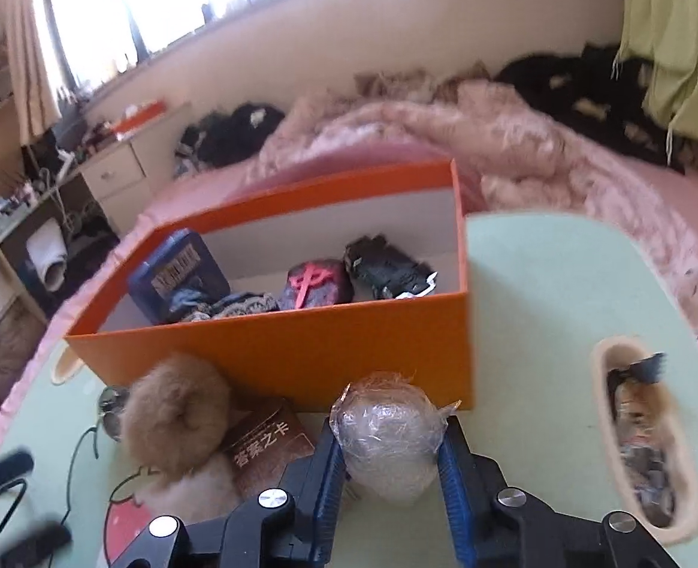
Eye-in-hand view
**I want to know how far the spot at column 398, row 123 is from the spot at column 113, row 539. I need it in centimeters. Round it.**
70 cm

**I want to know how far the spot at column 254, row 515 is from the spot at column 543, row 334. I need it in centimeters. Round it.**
16 cm

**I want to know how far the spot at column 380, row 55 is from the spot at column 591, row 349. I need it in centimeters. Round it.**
130 cm

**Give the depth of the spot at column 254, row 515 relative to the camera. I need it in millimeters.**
68 mm

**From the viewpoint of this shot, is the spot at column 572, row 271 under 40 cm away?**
yes

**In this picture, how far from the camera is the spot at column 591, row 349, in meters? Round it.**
0.15 m

